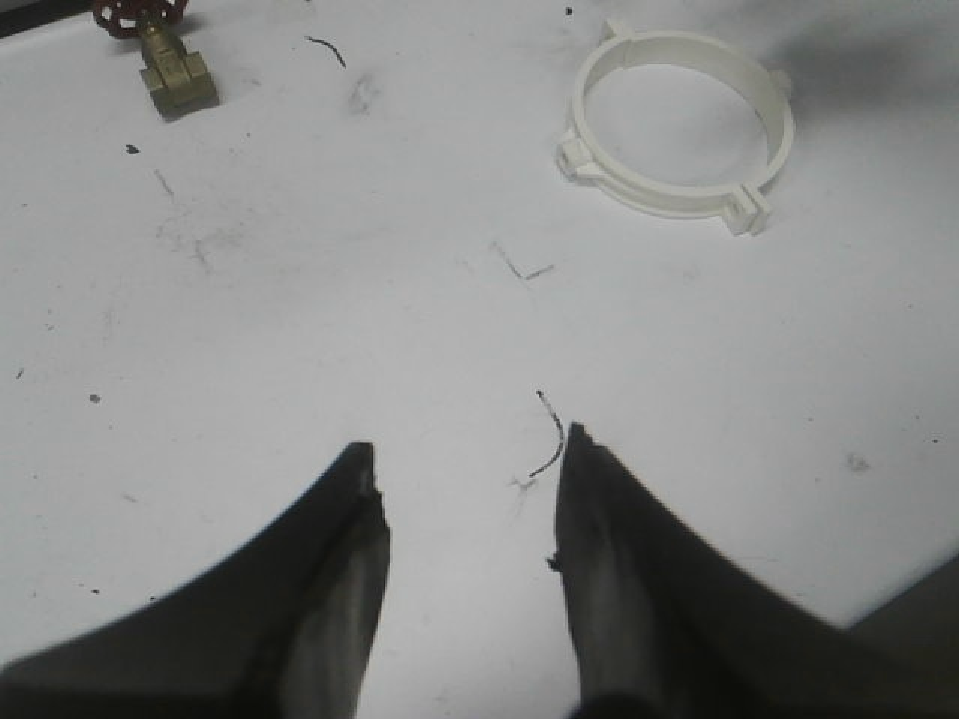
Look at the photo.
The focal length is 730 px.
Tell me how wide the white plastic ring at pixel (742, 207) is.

about 4.8 in

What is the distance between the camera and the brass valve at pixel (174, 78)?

about 15.7 in

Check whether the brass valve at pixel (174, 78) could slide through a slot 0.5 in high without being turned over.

nope

